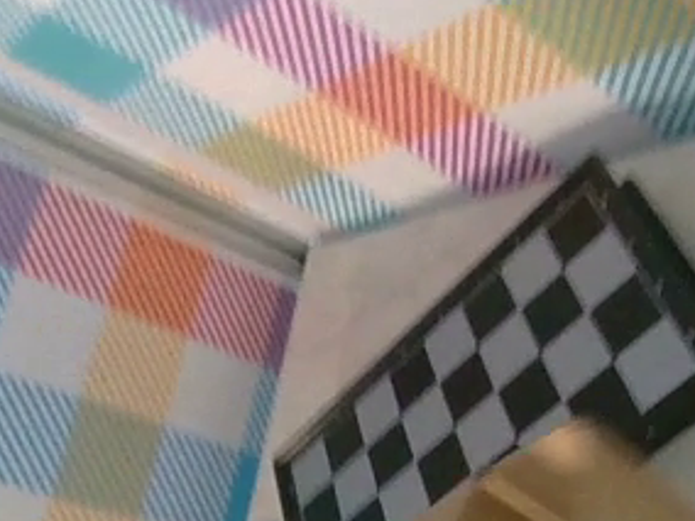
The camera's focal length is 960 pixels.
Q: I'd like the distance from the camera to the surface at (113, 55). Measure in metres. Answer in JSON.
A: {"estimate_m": 0.710}
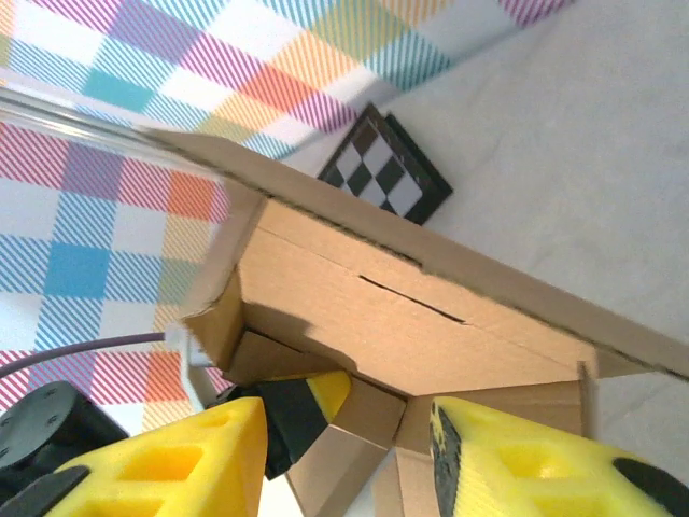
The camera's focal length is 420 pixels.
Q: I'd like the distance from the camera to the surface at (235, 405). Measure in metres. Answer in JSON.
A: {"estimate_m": 0.087}
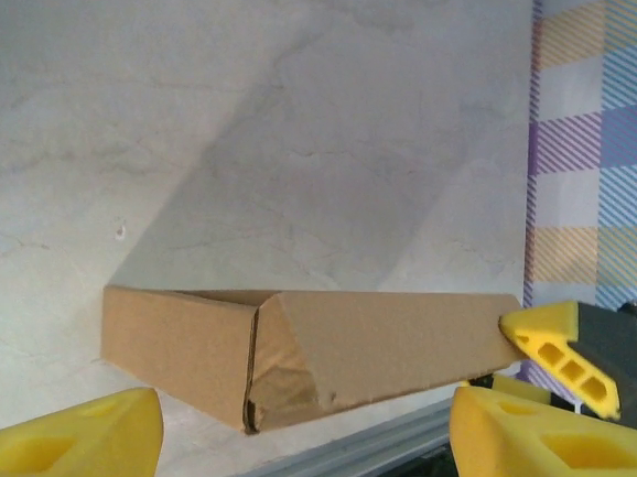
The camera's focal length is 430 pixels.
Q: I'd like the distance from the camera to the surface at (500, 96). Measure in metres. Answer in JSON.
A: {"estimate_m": 0.591}
